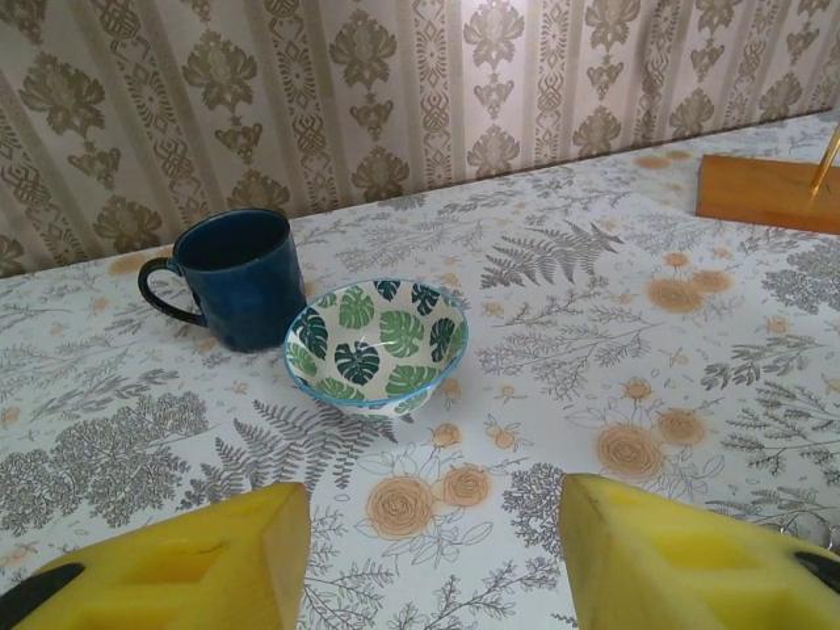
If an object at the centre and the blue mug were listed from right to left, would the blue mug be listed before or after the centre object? after
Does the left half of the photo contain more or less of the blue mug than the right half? more
